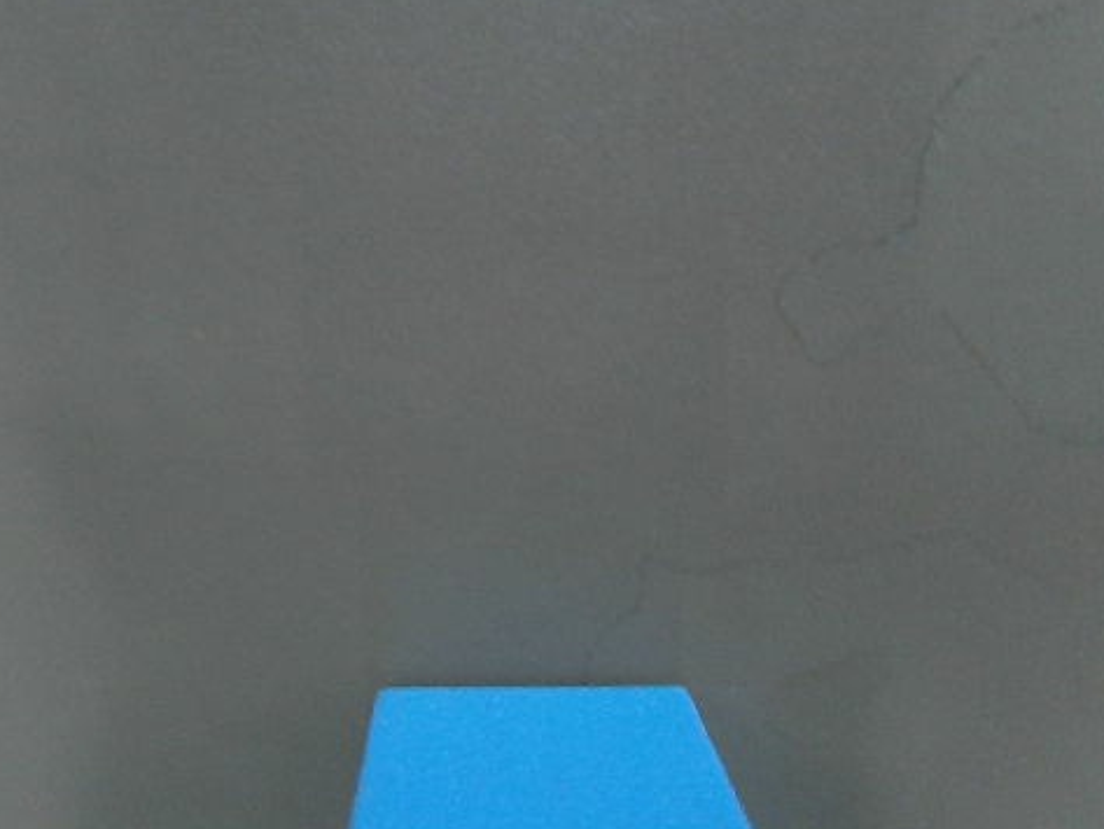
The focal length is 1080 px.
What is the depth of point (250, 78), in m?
0.17
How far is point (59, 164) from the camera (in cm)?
16.8
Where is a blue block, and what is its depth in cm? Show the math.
Location: (502, 797)
Edges: (358, 795), (734, 795)
Apparent span = 734 - 358 = 376 px
Physical span ≈ 4.7 cm
Distance from the camera = focal length · physical span / apparent span = 1080 · 4.7 / 376 = 13.5 cm
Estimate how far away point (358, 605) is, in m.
0.17
